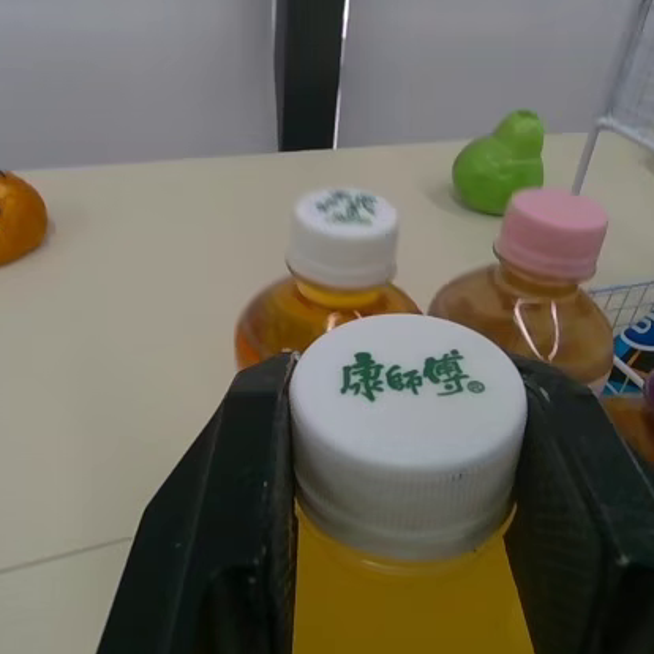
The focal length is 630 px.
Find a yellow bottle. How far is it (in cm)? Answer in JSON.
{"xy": [409, 408], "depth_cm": 7.8}
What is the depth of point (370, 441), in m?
0.07
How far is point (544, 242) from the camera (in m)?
0.18
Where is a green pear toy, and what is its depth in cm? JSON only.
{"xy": [498, 166], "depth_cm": 50.2}
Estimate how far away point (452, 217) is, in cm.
52.2
